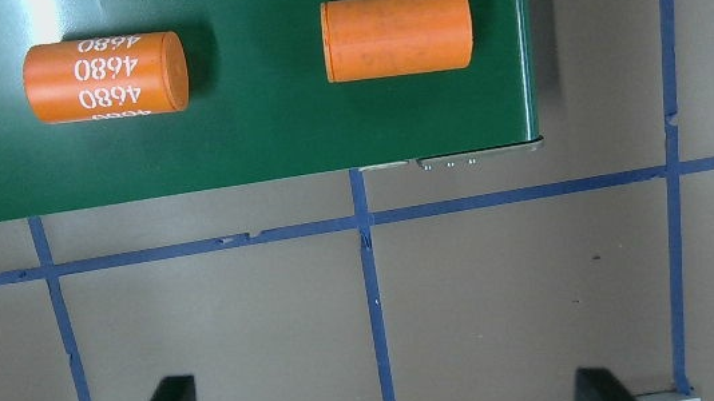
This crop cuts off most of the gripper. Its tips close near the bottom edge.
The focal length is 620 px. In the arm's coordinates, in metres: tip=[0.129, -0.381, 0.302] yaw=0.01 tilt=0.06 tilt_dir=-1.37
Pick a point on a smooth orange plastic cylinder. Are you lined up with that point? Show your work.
Smooth orange plastic cylinder: at (405, 34)
Spot straight below the gripper: (347, 171)
Gap right in the image ~ 0.031 m
Gap up in the image ~ 0.096 m
Image right, in the arm's axes = (cos(yaw), sin(yaw)) = (cos(0.01), sin(0.01)) = (1.000, 0.010)
Image up, in the arm's axes = (-sin(yaw), cos(yaw)) = (-0.010, 1.000)
Move = gap right * image right + gap up * image up = 0.031 * (1.000, 0.010) + 0.096 * (-0.010, 1.000) = (0.030, 0.096) m
New position = tip + move = (0.129, -0.381) + (0.030, 0.096) = (0.159, -0.285) m
Length of the move = sqrt(0.030**2 + 0.096**2) = 0.101 m
Lined up (within 0.02 m)? 0.101 >= 0.02, so no
